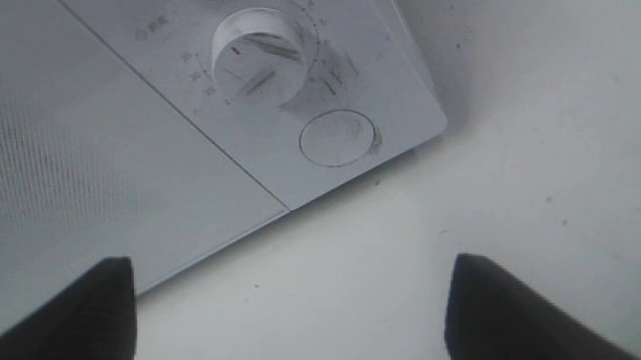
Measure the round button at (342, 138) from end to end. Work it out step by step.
Actual size ≈ 3.5 cm
Opposite edges: (300, 138), (374, 138)
Apparent size = 374 − 300 = 74 px
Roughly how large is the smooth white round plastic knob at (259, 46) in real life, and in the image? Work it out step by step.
Actual size ≈ 3.6 cm
Opposite edges: (259, 8), (259, 103)
Apparent size = 103 − 8 = 95 px
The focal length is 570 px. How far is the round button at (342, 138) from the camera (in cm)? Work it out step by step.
Depth = focal length × actual size ÷ apparent size = 570 × 3.5 ÷ 74 = 27.0 cm
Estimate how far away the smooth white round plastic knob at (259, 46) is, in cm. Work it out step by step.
Depth = focal length × actual size ÷ apparent size = 570 × 3.6 ÷ 95 = 21.6 cm
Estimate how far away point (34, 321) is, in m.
0.089
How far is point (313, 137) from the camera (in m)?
0.264
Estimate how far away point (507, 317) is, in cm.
9.3
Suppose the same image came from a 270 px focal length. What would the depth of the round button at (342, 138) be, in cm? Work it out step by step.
Depth = focal length × actual size ÷ apparent size = 270 × 3.5 ÷ 74 = 12.8 cm
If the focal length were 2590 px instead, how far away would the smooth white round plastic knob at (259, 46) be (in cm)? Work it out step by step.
Depth = focal length × actual size ÷ apparent size = 2590 × 3.6 ÷ 95 = 98.1 cm
